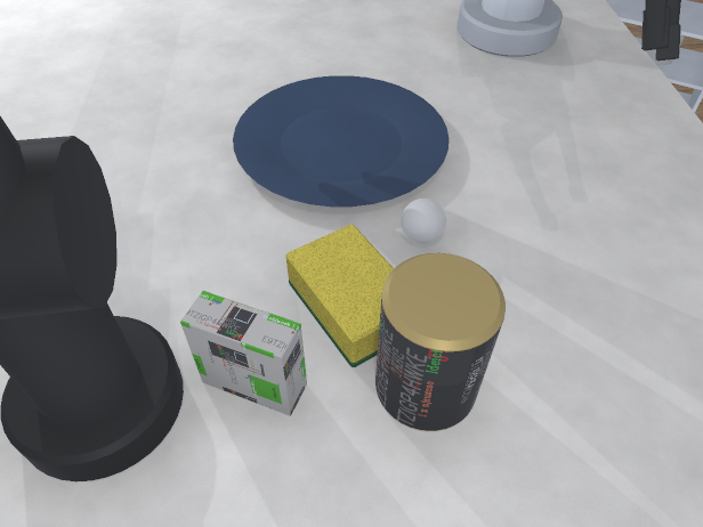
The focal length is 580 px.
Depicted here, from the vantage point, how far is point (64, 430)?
36.6 centimetres

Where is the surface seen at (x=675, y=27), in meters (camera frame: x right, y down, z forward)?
(0.204, -0.149, 0.363)

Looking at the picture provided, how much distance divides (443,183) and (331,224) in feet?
0.410

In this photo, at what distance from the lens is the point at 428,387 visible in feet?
1.165

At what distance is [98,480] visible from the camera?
1.247 feet

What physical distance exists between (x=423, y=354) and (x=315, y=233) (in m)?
0.227

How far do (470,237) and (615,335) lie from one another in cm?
14.7

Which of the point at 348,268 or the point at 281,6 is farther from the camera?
the point at 281,6

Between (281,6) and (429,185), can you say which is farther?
(281,6)

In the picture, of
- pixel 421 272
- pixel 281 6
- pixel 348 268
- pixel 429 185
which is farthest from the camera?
pixel 281 6

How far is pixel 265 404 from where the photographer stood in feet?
1.352

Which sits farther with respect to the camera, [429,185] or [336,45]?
[336,45]

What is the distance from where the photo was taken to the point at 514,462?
0.390 metres

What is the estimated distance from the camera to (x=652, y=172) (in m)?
0.590

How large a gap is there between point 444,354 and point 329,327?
136 millimetres

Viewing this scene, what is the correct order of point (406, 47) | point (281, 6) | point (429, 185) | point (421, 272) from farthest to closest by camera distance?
point (281, 6) → point (406, 47) → point (429, 185) → point (421, 272)

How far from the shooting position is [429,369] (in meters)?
0.340

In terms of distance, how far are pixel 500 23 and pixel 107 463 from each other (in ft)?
2.150

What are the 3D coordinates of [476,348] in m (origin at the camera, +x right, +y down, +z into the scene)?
(0.071, 0.048, 0.328)

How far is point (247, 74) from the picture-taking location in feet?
2.320

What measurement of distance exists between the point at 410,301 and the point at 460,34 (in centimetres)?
54.8

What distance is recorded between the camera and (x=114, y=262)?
1.054ft

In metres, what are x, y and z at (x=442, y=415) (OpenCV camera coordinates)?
(0.060, 0.101, 0.383)
